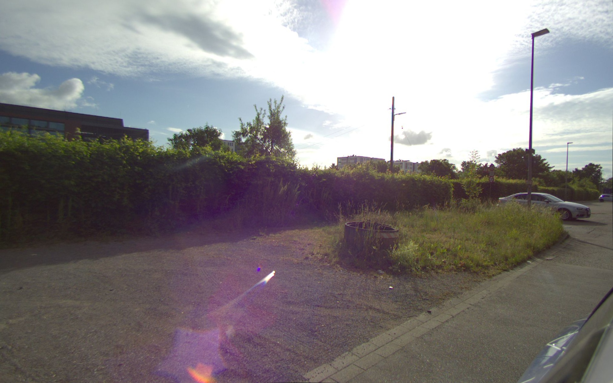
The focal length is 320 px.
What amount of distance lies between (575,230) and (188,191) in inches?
573

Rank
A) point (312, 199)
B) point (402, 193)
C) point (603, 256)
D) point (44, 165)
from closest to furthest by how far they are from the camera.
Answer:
1. point (44, 165)
2. point (603, 256)
3. point (312, 199)
4. point (402, 193)

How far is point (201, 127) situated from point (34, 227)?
1391 centimetres

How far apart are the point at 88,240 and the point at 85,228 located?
2.54ft

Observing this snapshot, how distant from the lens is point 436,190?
18.9m

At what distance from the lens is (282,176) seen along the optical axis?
11.0 m

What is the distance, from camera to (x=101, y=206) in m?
7.61

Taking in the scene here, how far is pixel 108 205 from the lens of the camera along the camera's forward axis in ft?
25.5

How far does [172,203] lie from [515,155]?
7021cm

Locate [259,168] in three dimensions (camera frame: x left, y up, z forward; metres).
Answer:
(1.44, 0.61, 10.55)

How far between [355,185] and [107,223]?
30.7 ft

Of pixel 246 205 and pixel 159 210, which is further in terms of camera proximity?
pixel 246 205

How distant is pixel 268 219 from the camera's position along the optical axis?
974 cm

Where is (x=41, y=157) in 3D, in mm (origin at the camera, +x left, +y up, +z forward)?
(5719, 646, 6945)

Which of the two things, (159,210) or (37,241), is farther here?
(159,210)

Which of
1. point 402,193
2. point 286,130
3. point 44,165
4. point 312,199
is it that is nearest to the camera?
point 44,165

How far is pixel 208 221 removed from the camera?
885cm

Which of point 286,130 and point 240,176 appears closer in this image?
point 240,176

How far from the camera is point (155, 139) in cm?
932

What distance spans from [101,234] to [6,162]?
7.54ft

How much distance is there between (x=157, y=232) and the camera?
7.61 m

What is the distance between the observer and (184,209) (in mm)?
9078

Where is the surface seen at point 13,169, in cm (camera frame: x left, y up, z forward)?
(607, 37, 666)
